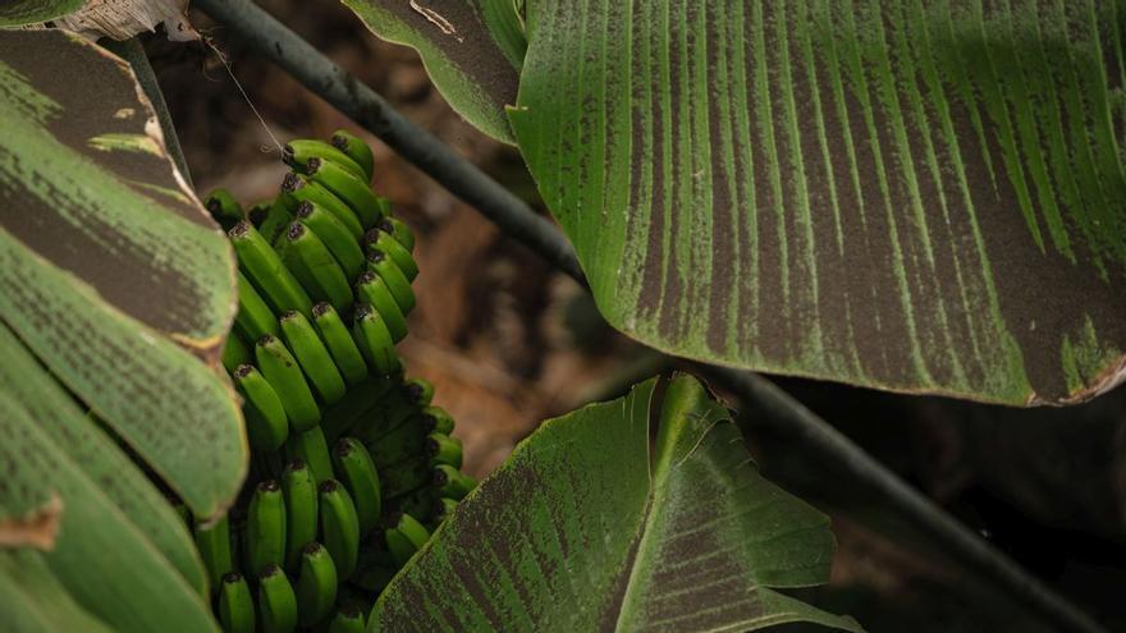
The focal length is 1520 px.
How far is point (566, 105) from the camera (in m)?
1.59
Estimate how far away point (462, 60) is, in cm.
164.8
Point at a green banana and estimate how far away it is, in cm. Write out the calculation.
Position in the image: (298, 510)
Opposite edges: (296, 570), (300, 459)
Apparent span = √((300 − 296)² + (570 − 459)²) = 111 px
True span ≈ 12.1 cm
Depth = focal length × true span ÷ apparent span = 1520 × 12.1 ÷ 111 = 165.7 cm
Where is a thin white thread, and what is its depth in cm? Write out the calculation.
Position in the image: (243, 95)
Opposite edges: (206, 36), (280, 152)
Apparent span = √((280 − 206)² + (152 − 36)²) = 138 px
True span ≈ 15.9 cm
Depth = focal length × true span ÷ apparent span = 1520 × 15.9 ÷ 138 = 175.1 cm
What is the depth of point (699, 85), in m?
1.58
